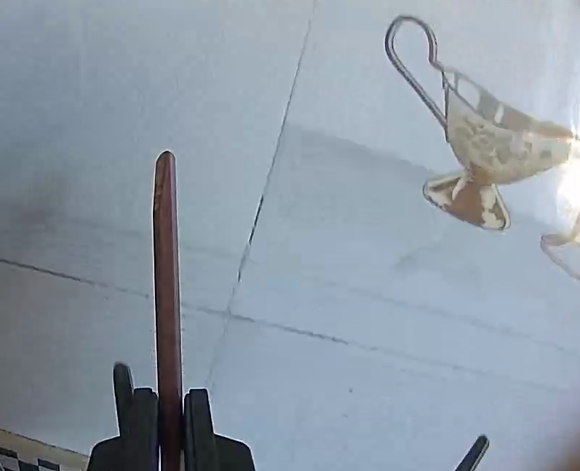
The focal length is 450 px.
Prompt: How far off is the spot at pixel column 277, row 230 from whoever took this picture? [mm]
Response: 202 mm

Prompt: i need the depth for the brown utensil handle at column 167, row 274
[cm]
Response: 12.3 cm

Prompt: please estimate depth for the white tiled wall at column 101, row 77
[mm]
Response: 168 mm

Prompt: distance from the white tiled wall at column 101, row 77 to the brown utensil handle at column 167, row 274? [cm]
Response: 10.0 cm

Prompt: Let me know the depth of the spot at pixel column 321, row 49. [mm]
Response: 177 mm

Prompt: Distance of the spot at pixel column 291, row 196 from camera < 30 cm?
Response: Yep

